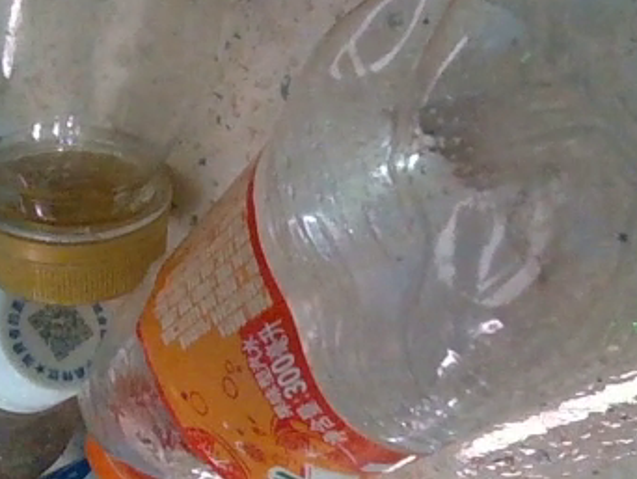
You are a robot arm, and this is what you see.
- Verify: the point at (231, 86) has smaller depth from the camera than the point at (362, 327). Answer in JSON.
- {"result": false}
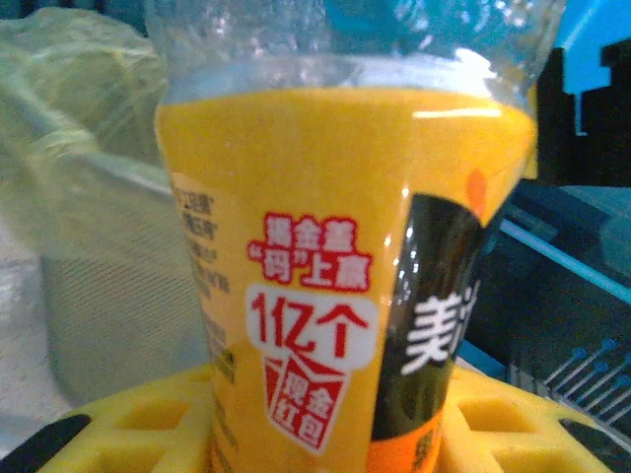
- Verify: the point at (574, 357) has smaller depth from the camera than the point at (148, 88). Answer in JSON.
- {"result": false}
